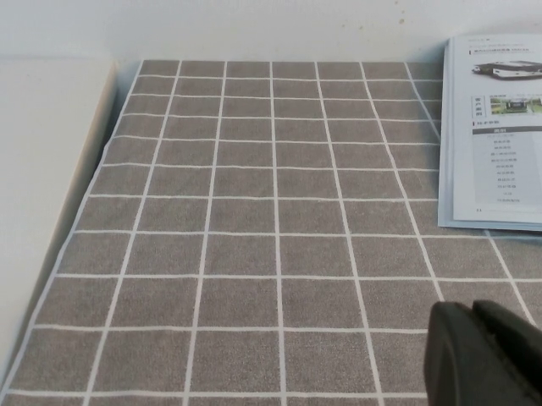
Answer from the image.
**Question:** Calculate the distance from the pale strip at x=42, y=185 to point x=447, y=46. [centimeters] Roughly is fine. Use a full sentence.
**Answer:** The estimated distance from point x=447, y=46 to the pale strip at x=42, y=185 is 45cm.

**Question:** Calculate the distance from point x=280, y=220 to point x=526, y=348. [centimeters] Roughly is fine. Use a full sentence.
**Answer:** The estimated distance from point x=526, y=348 to point x=280, y=220 is 30cm.

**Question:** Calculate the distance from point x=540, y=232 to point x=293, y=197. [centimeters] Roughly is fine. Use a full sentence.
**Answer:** The estimated distance from point x=293, y=197 to point x=540, y=232 is 18cm.

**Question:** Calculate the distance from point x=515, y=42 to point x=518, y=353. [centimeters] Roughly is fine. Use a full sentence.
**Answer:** The estimated distance from point x=518, y=353 to point x=515, y=42 is 56cm.

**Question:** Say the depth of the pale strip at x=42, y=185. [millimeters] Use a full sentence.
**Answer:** The depth of the pale strip at x=42, y=185 is 409mm.

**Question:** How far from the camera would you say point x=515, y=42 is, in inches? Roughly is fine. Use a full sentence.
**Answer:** The distance from the camera to point x=515, y=42 is 22in.

